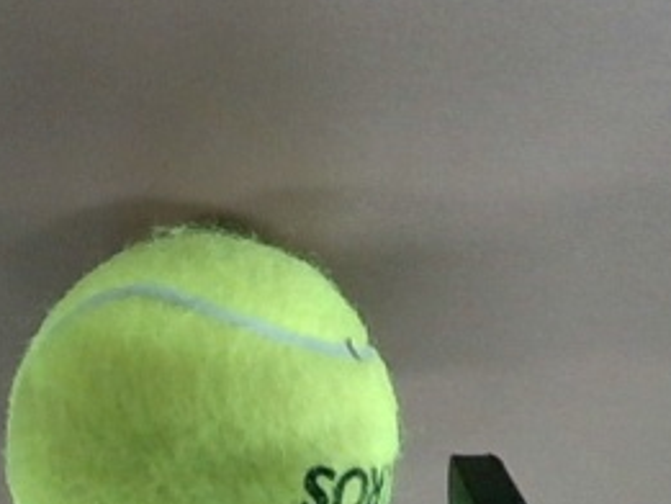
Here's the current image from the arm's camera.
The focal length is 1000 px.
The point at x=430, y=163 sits one hundred ninety-two millimetres from the camera.
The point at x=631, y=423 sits two hundred twenty-eight millimetres from the camera.
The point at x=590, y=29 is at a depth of one hundred eighty-two millimetres.
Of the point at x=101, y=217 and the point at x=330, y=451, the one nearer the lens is the point at x=330, y=451.
